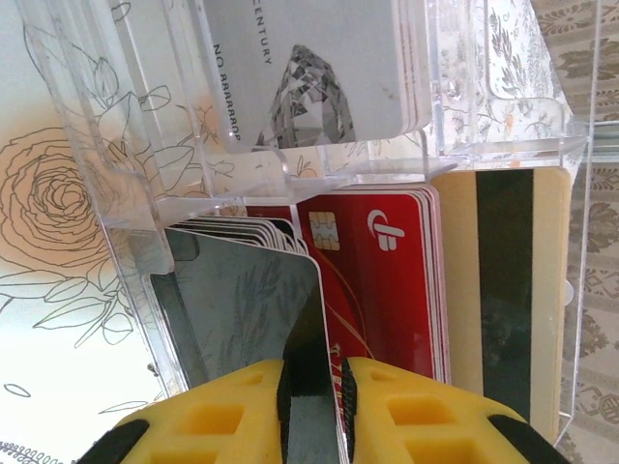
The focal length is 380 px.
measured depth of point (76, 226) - 106 millimetres
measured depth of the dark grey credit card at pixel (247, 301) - 93 millimetres
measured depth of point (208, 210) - 121 millimetres
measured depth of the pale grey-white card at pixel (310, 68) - 84 millimetres
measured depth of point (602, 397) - 431 millimetres
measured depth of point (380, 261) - 95 millimetres
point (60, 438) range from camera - 110 millimetres
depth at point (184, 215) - 112 millimetres
